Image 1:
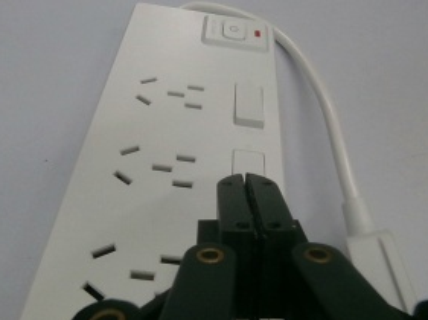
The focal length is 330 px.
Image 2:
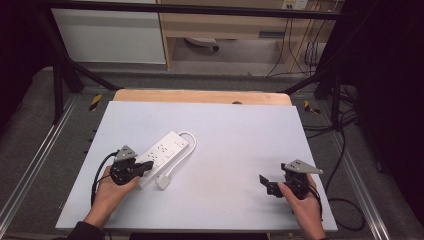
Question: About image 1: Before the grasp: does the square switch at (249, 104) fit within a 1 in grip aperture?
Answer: Yes.

